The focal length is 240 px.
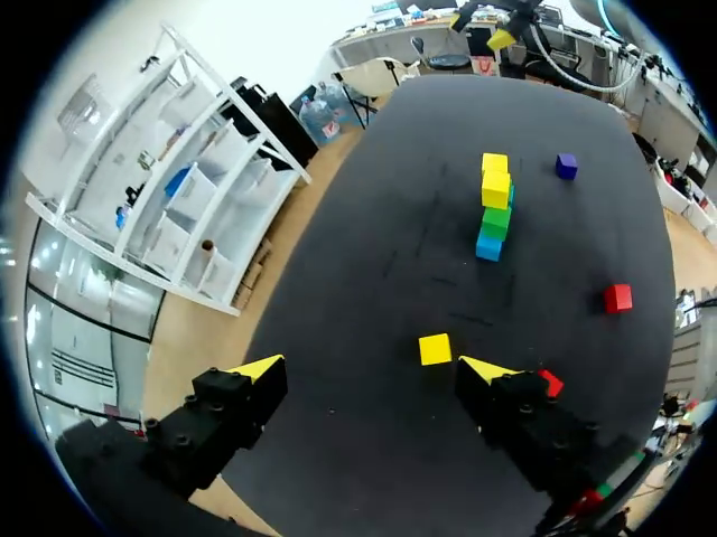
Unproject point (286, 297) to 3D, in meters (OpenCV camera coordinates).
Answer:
(-0.137, 0.039, 0.371)

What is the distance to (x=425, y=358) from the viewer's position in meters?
0.233

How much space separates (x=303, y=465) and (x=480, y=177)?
0.517 m

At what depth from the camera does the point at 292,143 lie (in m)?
1.551

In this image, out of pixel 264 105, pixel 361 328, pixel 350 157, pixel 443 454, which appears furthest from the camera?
pixel 264 105

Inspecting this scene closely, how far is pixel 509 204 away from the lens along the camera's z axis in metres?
0.233

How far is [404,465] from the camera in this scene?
21.1 centimetres

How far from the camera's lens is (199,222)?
103.0 cm

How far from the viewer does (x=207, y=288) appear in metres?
1.185

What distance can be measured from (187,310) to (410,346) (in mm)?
2241

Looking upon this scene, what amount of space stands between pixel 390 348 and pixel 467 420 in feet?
0.429

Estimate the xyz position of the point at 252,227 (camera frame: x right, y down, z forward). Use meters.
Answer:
(-0.792, -0.311, 1.439)

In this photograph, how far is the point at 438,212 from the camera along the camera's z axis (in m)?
0.327

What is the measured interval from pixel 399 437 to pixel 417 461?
0.039 meters

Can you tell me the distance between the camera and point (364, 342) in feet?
0.965

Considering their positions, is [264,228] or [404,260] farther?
[264,228]

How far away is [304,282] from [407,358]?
0.200 m

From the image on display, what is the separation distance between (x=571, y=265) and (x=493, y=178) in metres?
0.158

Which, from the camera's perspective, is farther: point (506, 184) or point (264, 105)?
point (264, 105)

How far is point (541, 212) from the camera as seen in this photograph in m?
0.263

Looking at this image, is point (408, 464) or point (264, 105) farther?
point (264, 105)

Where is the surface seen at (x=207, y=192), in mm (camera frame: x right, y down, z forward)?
(-904, -451, 1037)

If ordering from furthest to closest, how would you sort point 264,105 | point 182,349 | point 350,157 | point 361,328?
point 182,349
point 264,105
point 350,157
point 361,328
